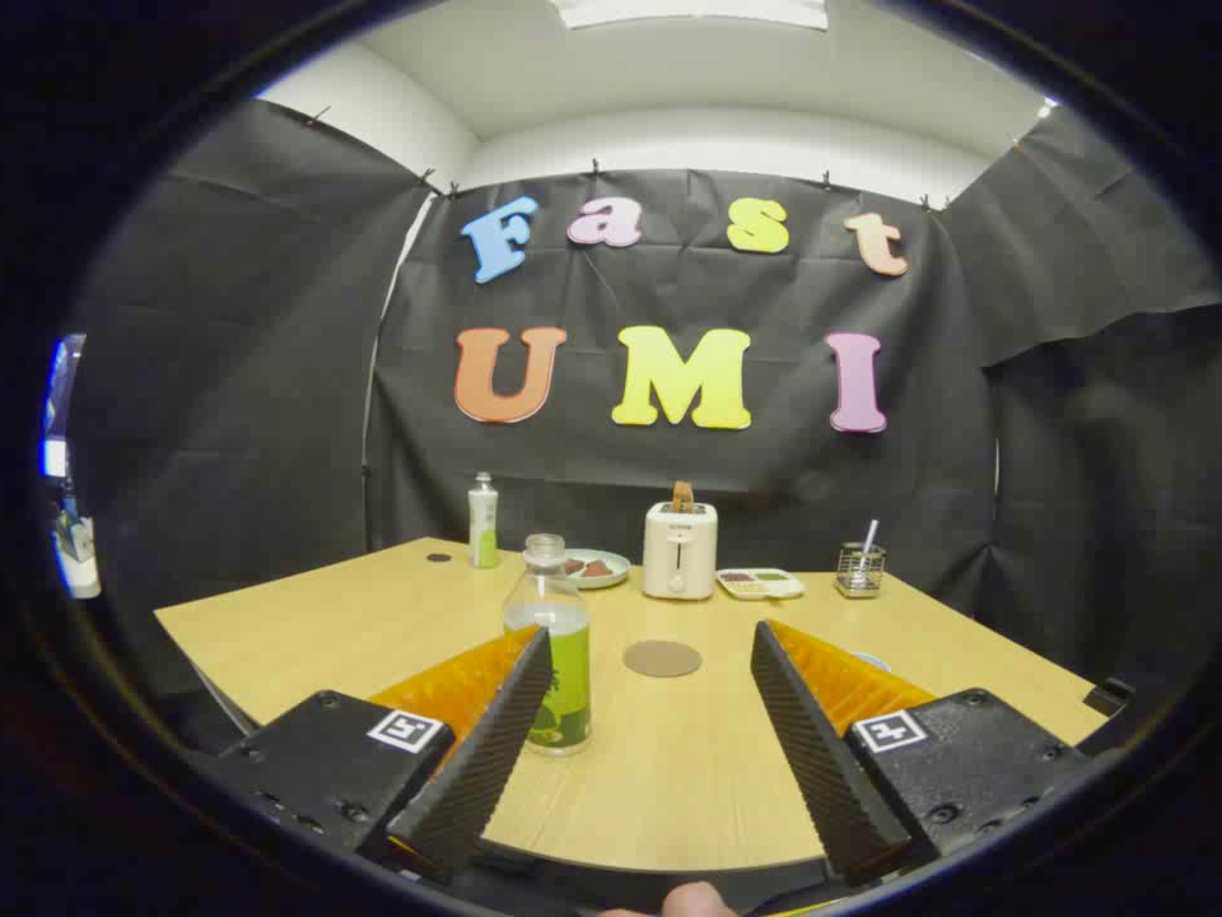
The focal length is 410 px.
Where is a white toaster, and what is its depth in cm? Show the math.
Location: (677, 552)
Opposite edges: (643, 549), (716, 552)
Apparent size = sqrt((716 - 643)^2 + (552 - 549)^2) = 73 px
Physical size ≈ 12.1 cm
Distance = focal length * physical size / apparent size = 410 * 12.1 / 73 = 68.0 cm
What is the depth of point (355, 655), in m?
0.317
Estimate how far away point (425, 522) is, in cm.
98.3
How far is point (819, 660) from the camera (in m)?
0.111
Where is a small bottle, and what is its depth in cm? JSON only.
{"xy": [541, 603], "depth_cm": 23.9}
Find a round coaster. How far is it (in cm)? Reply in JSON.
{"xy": [654, 657], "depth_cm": 44.3}
